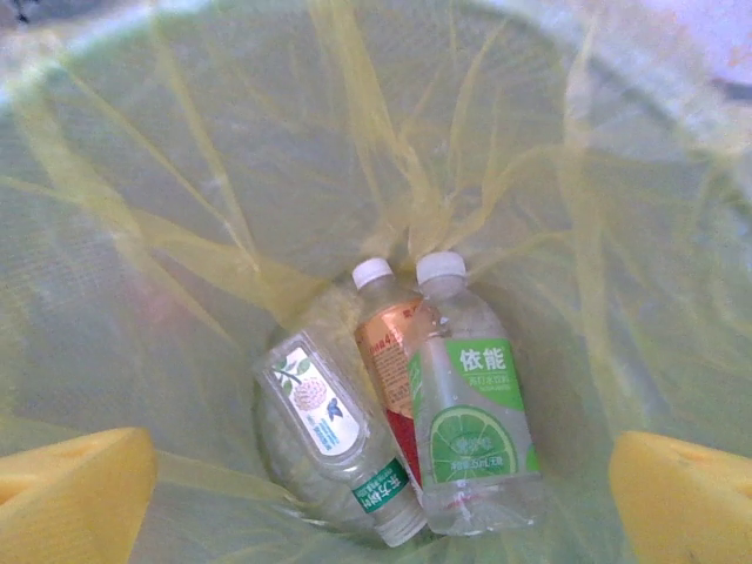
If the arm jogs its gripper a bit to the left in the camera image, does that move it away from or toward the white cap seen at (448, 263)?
away from

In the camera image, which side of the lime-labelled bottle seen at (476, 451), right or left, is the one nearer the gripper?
left

